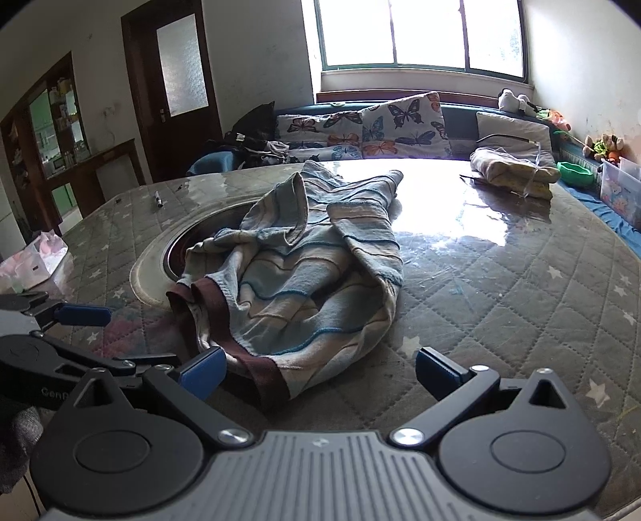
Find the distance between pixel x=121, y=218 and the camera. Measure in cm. Approx. 56.2 cm
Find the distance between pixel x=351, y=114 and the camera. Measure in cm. Approx. 175.7 cm
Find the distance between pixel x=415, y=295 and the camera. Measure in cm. Approx. 26.2 cm
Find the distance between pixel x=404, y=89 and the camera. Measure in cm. Approx. 215.1 cm
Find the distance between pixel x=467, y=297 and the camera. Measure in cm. Approx. 25.2 cm
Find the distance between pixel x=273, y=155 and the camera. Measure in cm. Approx. 162.9 cm
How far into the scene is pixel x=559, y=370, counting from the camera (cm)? Approx. 16.9 cm
